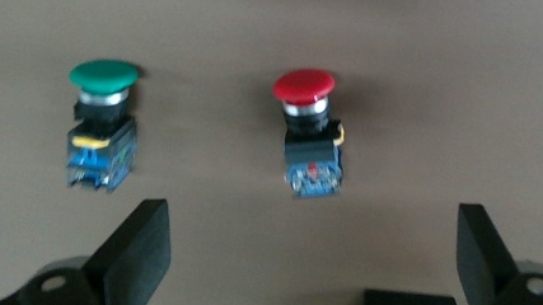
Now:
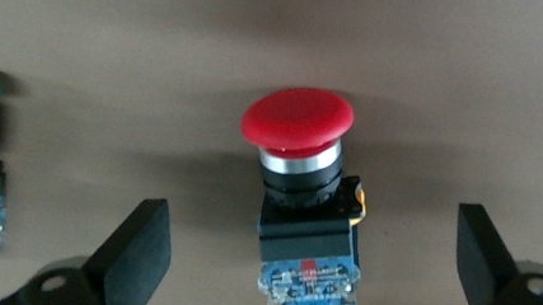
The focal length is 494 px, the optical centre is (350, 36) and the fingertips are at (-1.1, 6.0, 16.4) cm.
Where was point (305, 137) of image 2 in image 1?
[307, 95]
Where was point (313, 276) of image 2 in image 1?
[314, 173]
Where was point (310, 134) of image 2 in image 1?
[310, 93]
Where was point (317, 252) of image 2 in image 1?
[316, 159]
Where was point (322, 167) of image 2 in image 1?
[318, 112]
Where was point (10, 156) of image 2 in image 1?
[140, 114]
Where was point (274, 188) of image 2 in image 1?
[291, 124]
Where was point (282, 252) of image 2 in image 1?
[297, 159]
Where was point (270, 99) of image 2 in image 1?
[287, 75]
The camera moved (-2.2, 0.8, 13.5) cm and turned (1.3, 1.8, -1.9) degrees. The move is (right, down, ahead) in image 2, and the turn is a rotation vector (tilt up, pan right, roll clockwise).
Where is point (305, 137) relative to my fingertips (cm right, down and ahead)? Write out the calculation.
In image 1: (307, 95)
Lens distortion: small
With the camera's turn undone = (307, 95) rotated by (-1.3, -1.8, 1.9) degrees = (289, 105)
Disparity in y = 105 - 137 = -32 px
Pixels from centre = 105 - 36 = 69 px
Depth = (focal length · move down - pixels from centre · move ahead) / disparity = (494 · 0.8 - 69 · 13.5) / (-32) = (395.2 - 931.5) / (-32) = -536.3 / (-32) = 16.8 cm
Right of the camera = (x - centre x) · depth / focal length = (305 - 350) · 16.8 / 494 = -1.5 cm
Down from the camera = (y - centre y) · depth / focal length = (137 - 36) · 16.8 / 494 = 3.4 cm
Offset = (right, down, depth) - fingertips = (-1.5, 3.4, 16.8) - (-1.1, 6.0, 16.4) = (-0.4, -2.6, 0.4) cm
Between the fingers? no
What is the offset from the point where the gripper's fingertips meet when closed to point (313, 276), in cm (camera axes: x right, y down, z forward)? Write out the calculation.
In image 1: (314, 173)
Lens distortion: small
With the camera's turn undone = (314, 173) rotated by (-1.3, -1.8, 1.9) degrees = (293, 184)
Disparity in y = 184 - 276 = -92 px
Pixels from centre = 184 - 36 = 148 px
Depth = (focal length · move down - pixels from centre · move ahead) / disparity = (494 · 0.8 - 148 · 13.5) / (-92) = (395.2 - 1998) / (-92) = -1602.8 / (-92) = 17.4 cm
Right of the camera = (x - centre x) · depth / focal length = (313 - 350) · 17.4 / 494 = -1.3 cm
Down from the camera = (y - centre y) · depth / focal length = (276 - 36) · 17.4 / 494 = 8.5 cm
Offset = (right, down, depth) - fingertips = (-1.3, 8.5, 17.4) - (-1.1, 6.0, 16.4) = (-0.2, 2.5, 1.0) cm
Between the fingers? no
